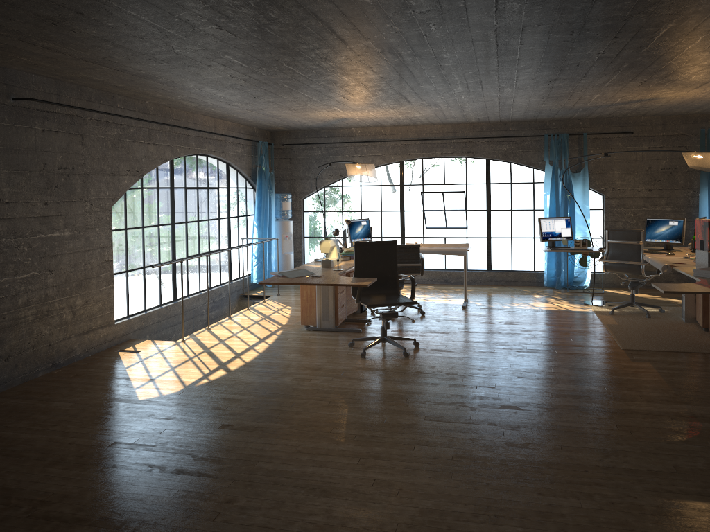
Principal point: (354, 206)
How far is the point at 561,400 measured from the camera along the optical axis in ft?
14.2

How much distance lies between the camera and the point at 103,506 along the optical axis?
296cm

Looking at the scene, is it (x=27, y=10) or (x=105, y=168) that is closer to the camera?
(x=27, y=10)

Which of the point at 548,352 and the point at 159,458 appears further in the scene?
the point at 548,352

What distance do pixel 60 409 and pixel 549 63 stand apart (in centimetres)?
452

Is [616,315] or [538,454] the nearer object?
[538,454]

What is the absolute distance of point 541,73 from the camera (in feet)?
17.7

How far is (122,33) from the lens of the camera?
12.6ft

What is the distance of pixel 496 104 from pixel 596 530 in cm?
539

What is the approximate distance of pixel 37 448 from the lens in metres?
3.65

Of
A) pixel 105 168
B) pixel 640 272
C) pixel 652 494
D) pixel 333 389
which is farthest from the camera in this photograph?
pixel 640 272

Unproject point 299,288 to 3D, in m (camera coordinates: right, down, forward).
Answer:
(-0.86, 1.27, 9.47)

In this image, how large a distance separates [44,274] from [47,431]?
1653mm

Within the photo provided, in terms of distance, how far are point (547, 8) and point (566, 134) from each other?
5.94 metres

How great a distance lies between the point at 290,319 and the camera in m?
7.19

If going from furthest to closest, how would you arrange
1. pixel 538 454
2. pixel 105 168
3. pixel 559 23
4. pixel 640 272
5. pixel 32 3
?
1. pixel 640 272
2. pixel 105 168
3. pixel 559 23
4. pixel 538 454
5. pixel 32 3

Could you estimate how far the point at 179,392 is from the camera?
4.63 metres

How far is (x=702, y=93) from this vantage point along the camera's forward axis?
6.71 m

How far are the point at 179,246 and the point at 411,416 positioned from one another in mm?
29578

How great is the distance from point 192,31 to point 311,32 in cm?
74

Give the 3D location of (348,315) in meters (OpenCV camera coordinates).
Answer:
(-0.08, 1.31, 7.38)

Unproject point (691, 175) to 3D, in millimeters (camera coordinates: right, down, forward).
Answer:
(4826, -445, 8773)

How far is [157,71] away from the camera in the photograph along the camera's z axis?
502 cm
